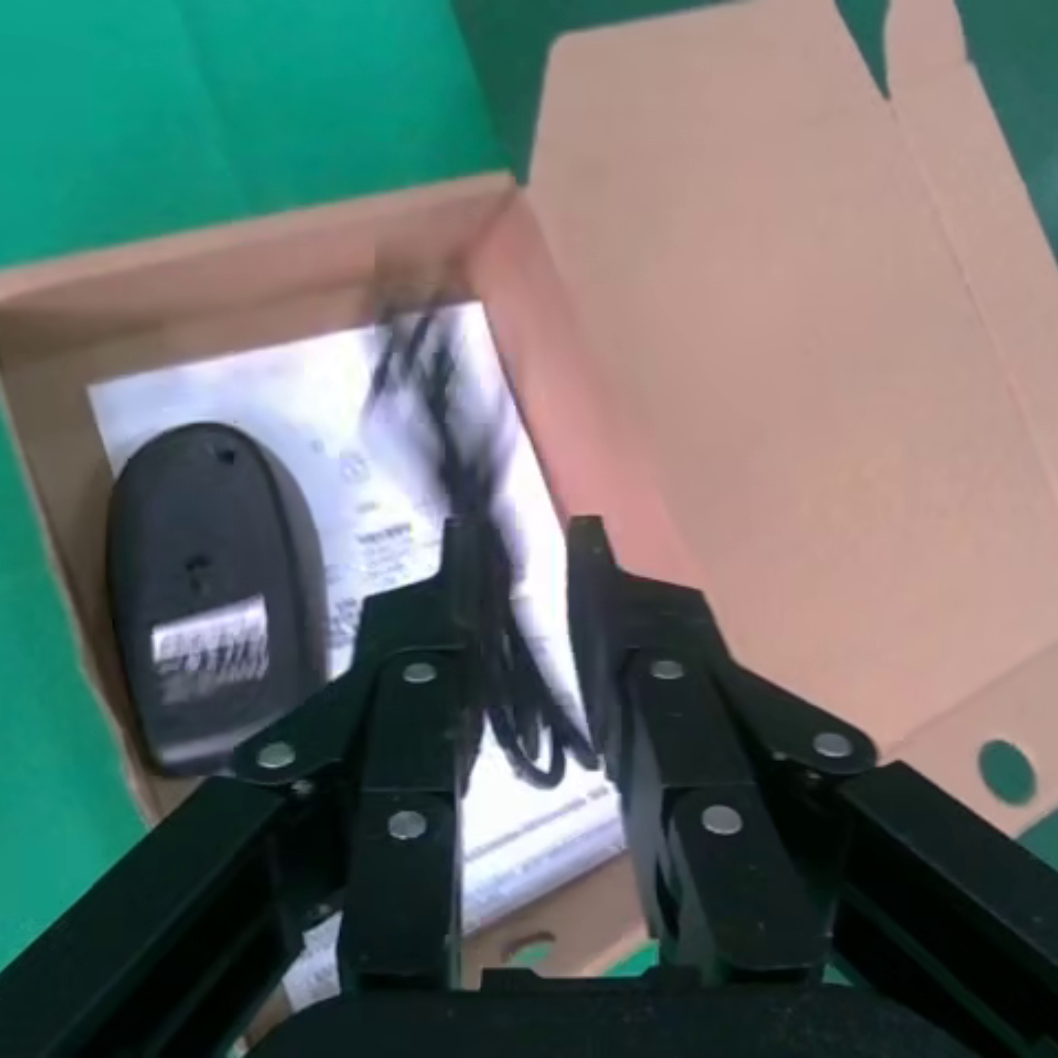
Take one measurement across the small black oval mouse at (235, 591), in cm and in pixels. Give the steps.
True size ≈ 6.4 cm
Opposite edges: (114, 614), (322, 576)
Size in pixels = √((322 - 114)² + (614 - 576)²) = 211 px
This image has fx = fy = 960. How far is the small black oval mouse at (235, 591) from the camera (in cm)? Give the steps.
Depth = focal length × true size / size in pixels = 960 × 6.4 / 211 = 29.1 cm
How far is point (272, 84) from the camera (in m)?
0.362
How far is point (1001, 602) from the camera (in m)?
0.374
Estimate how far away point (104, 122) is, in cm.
33.3
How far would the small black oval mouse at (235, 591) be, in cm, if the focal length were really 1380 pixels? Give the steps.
Depth = focal length × true size / size in pixels = 1380 × 6.4 / 211 = 41.9 cm
